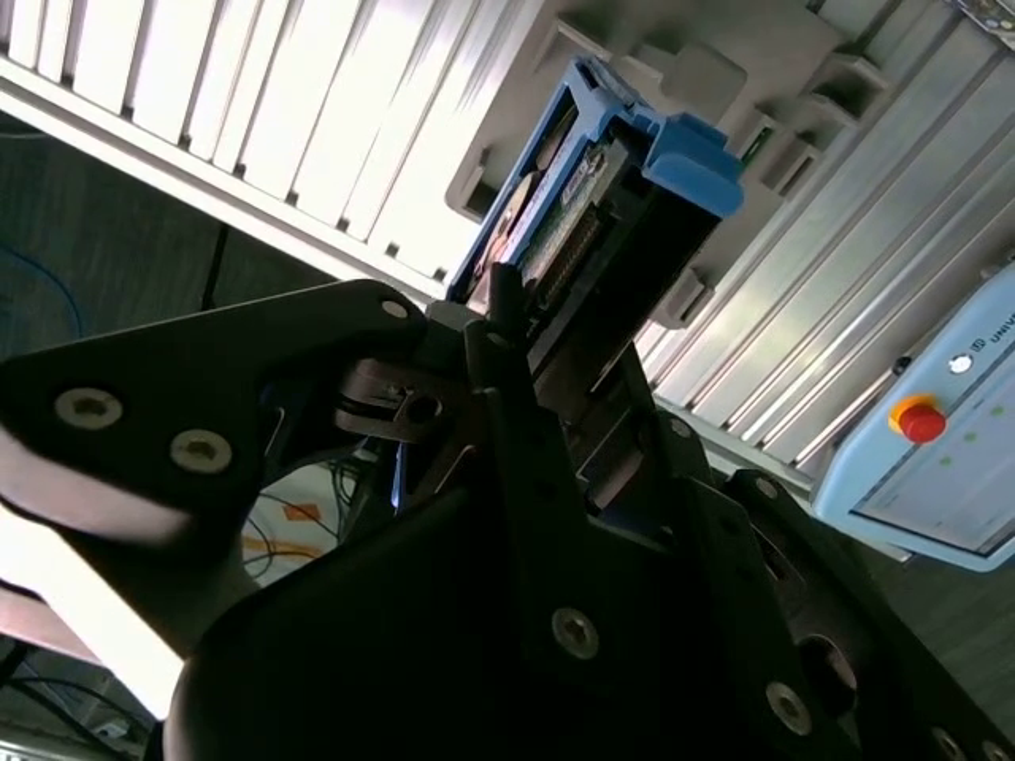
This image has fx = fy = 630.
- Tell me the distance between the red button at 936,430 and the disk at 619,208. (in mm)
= 461
